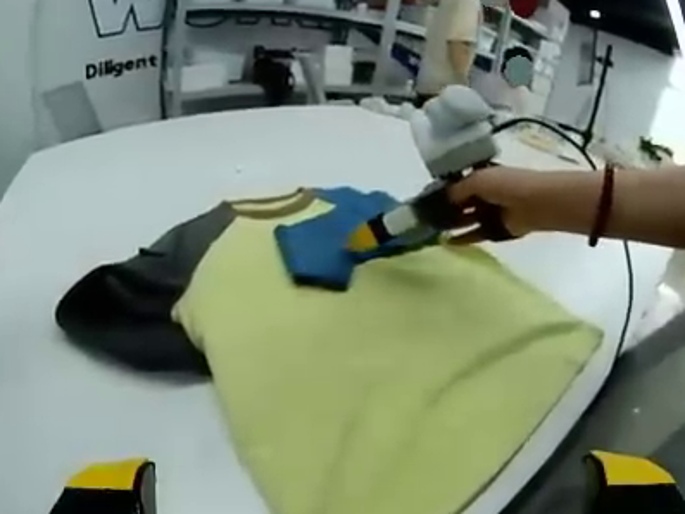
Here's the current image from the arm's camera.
Prompt: Tell me whether the spot at (534, 31) is closer to the camera than the yellow shirt near (380, 387).
A) Yes
B) No
Response: B) No

Prompt: Tell me the distance from the viewpoint to the spot at (435, 157).
A) 52.4 centimetres
B) 30.4 centimetres
Response: B) 30.4 centimetres

Prompt: Is it the spot at (292, 99) or the spot at (266, 399) that's farther from the camera?
A) the spot at (266, 399)
B) the spot at (292, 99)
Response: B) the spot at (292, 99)

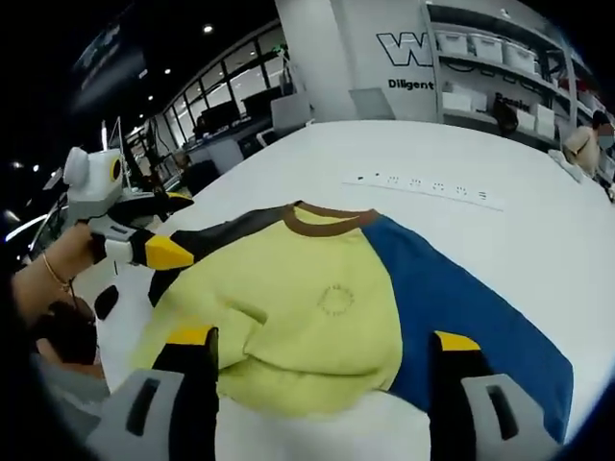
Prompt: Tell me whether the spot at (459, 351) is closer to the camera than the white power strip near (423, 187).
A) Yes
B) No
Response: A) Yes

Prompt: Tell me the distance from the viewpoint to the dark sleeve near (226, 230).
A) 31.7 centimetres
B) 61.3 centimetres
Response: A) 31.7 centimetres

Prompt: Is it the spot at (313, 178) or the spot at (220, 306) that's farther from the camera?
A) the spot at (220, 306)
B) the spot at (313, 178)
Response: B) the spot at (313, 178)

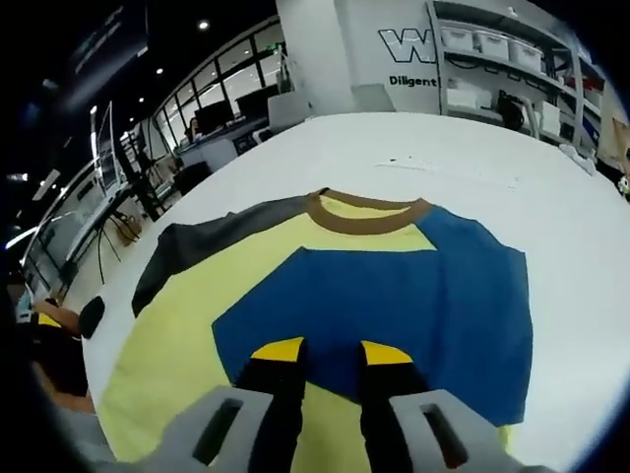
Prompt: Tell me whether the blue sleeve near (487, 305) is closer to the camera than the spot at (468, 127).
A) No
B) Yes
Response: B) Yes

Prompt: Tell me the distance from the viewpoint to the spot at (360, 168).
A) 5.1 centimetres
B) 9.4 centimetres
C) 17.2 centimetres
D) 31.4 centimetres
Response: D) 31.4 centimetres

Prompt: Is it the spot at (293, 243) or the spot at (333, 179) that's farther from the camera?
A) the spot at (293, 243)
B) the spot at (333, 179)
Response: B) the spot at (333, 179)

